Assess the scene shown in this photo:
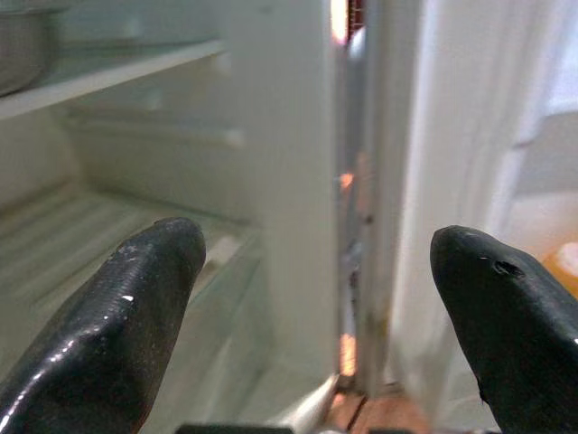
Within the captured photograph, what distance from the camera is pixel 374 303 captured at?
15.13 inches

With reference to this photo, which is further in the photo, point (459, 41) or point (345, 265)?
point (345, 265)

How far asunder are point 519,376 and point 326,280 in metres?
0.329

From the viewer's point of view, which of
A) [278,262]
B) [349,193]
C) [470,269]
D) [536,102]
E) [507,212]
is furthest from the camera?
[278,262]

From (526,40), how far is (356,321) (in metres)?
0.316

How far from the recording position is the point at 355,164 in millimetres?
311

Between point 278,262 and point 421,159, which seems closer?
point 421,159

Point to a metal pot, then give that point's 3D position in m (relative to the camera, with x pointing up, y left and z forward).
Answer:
(23, 45), at (0.073, 0.114, 0.152)

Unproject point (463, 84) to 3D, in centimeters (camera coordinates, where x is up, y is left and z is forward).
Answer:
(8.1, -10.4, 21.9)

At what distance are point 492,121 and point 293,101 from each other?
150 mm

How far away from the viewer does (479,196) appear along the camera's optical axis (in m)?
0.233

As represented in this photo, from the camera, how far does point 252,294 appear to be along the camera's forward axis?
40.2cm

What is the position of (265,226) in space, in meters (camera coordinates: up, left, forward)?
(-0.009, 0.027, 0.382)

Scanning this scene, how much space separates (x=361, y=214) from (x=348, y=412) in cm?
30.1

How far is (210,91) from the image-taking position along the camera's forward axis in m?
0.319

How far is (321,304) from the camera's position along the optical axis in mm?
414

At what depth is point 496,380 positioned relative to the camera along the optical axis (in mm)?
73

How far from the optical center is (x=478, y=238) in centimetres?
8.3
